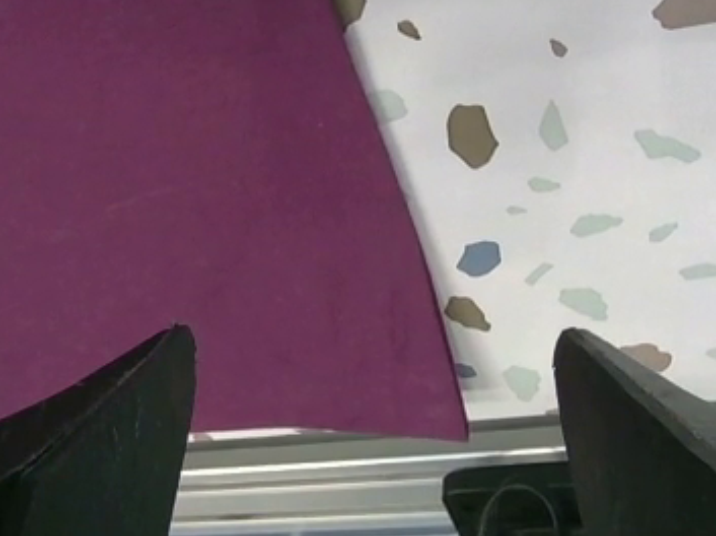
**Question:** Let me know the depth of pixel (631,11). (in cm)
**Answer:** 17.2 cm

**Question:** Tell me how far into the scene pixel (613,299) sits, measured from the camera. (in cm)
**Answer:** 24.2 cm

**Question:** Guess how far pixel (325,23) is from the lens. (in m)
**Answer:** 0.181 m

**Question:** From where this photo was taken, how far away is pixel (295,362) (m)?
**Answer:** 0.278 m

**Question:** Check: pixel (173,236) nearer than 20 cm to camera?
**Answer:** No

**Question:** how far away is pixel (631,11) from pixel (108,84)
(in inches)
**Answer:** 5.0 in

